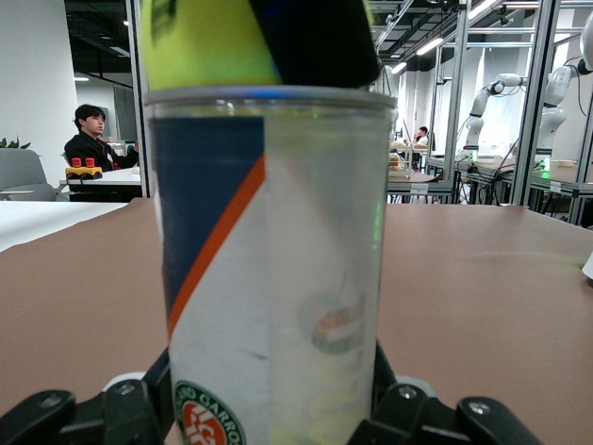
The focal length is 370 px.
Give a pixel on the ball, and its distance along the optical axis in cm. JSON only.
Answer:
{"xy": [199, 39], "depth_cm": 8.3}

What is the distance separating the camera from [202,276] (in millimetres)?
91

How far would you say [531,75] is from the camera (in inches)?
41.56

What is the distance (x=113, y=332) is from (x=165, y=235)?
347 millimetres

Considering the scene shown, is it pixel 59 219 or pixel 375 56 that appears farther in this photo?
pixel 59 219

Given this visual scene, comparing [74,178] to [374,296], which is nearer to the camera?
[374,296]

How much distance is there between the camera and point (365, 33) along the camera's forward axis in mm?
86

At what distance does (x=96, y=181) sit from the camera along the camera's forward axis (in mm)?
1736

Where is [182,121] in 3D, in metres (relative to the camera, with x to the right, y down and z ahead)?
(-0.026, -0.023, 0.083)

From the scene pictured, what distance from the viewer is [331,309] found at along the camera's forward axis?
9.4 centimetres

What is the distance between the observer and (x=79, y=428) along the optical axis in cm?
10.1

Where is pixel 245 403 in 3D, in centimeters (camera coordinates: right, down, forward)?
(-1.3, 4.8, 9.5)

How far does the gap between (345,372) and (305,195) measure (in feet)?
0.171

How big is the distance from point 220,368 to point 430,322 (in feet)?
1.184

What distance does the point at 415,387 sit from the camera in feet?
0.368

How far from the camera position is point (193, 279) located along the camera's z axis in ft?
0.302

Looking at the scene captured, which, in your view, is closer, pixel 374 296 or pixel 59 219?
pixel 374 296

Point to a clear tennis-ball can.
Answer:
(268,259)

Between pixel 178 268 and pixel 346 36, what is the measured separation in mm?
69
